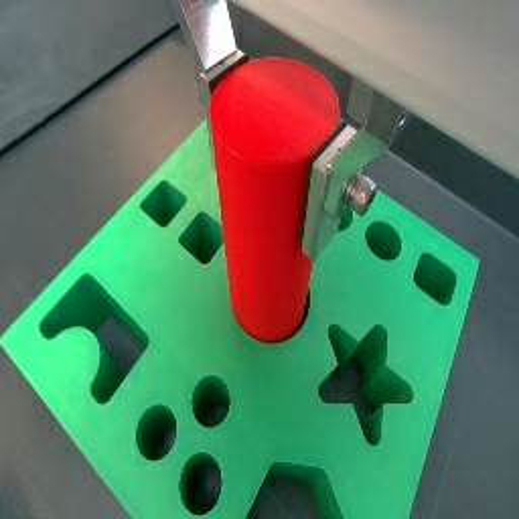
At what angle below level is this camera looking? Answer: 58 degrees.
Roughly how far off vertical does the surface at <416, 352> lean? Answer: 89 degrees.
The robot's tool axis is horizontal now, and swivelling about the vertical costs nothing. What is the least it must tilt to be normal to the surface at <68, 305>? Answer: 5 degrees.
